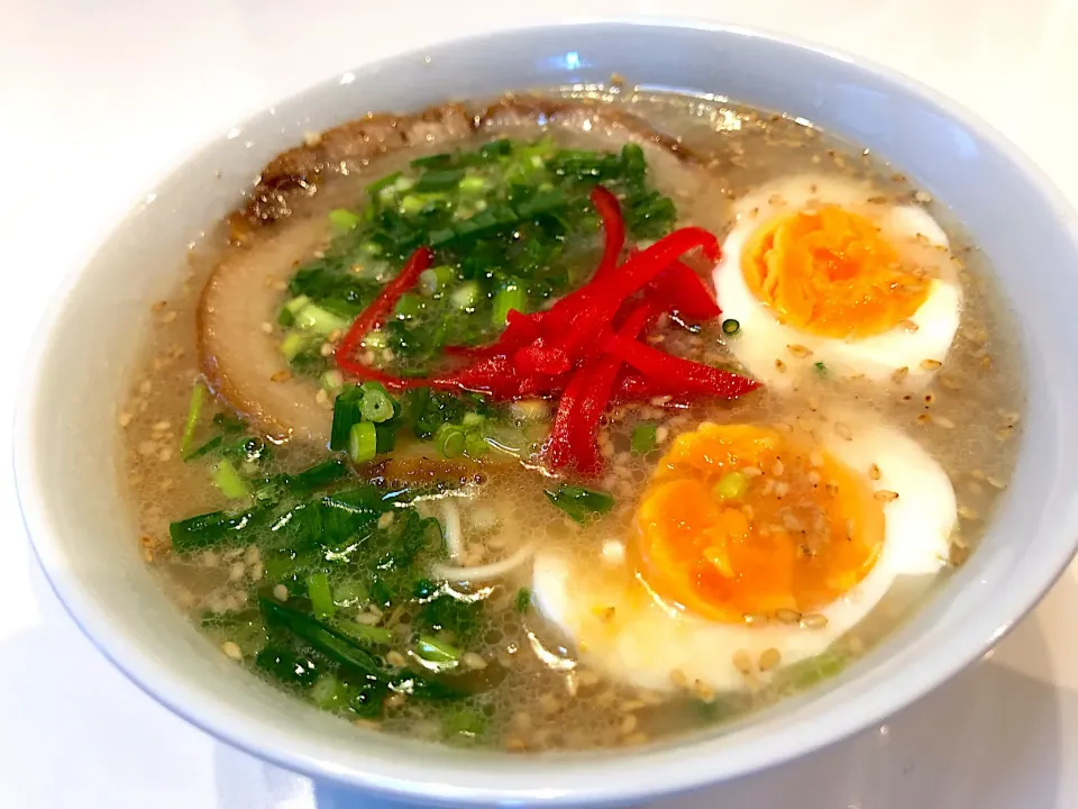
- Give me the depth of the sliced chashu pork. A rough figure will do.
- approximately 0.22 meters
- Not the pixel distance, the real one: how far is the sliced chashu pork seen at (298, 236) from the chopped green onion seen at (319, 636)? A rough figure will do.
- approximately 0.08 meters
- Given the egg white seen at (711, 645) and pixel (294, 178), return the one closer to the camera.
- the egg white seen at (711, 645)
- Can you tell how far pixel (262, 119) is from the camera? A rough figure will do.
- approximately 0.22 meters
- In this picture, how far from the camera is the egg yolk seen at (754, 525)? A rough figure will do.
- approximately 0.16 meters
- How far is the chopped green onion seen at (319, 636) from where the picture was taken? A rough figure will do.
- approximately 0.16 meters
